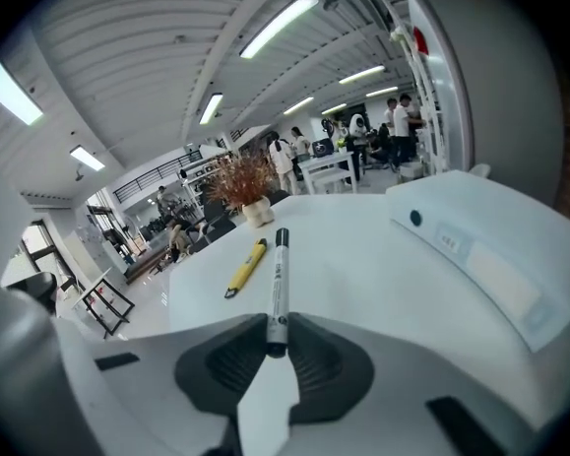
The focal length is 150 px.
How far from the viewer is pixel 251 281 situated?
27.0 centimetres

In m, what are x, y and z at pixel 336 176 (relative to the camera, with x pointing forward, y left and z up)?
(1.729, -0.616, 0.621)

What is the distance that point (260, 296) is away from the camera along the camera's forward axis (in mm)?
228

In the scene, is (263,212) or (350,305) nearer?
(350,305)

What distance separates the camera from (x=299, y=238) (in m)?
0.351

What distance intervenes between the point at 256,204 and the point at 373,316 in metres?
0.420

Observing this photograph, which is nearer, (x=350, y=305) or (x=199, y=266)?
(x=350, y=305)

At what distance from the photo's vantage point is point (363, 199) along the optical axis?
427 millimetres

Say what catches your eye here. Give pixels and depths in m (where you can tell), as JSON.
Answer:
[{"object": "black-capped marker", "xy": [279, 280]}, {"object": "yellow utility knife", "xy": [246, 266], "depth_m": 0.291}, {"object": "clear plastic folder", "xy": [483, 260]}, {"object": "dried plant", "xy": [242, 186], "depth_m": 0.422}]

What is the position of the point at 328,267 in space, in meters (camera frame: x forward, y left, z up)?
(0.238, -0.072, -0.065)

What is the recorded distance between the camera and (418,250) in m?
0.190

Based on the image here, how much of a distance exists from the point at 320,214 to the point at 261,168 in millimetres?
214

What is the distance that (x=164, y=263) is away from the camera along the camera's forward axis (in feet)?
8.917

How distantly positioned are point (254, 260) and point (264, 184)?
24.4 centimetres

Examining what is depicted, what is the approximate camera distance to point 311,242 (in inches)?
12.63

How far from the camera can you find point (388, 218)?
0.975ft

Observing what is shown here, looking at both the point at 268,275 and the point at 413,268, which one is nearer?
the point at 413,268

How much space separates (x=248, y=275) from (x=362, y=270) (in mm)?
207
